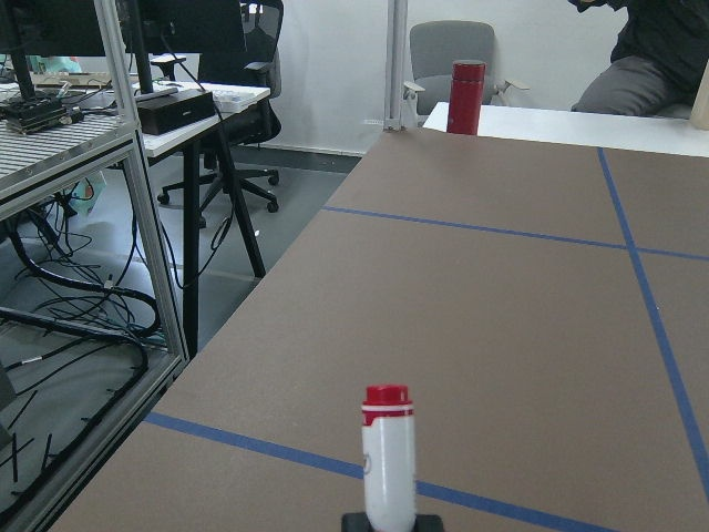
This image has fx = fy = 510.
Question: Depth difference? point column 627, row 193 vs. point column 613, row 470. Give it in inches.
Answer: Depth difference is 15.7 inches.

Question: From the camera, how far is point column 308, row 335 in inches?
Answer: Around 19.1 inches.

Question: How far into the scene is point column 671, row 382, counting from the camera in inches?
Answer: Its depth is about 17.0 inches.

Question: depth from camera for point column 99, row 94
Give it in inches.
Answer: About 54.4 inches.

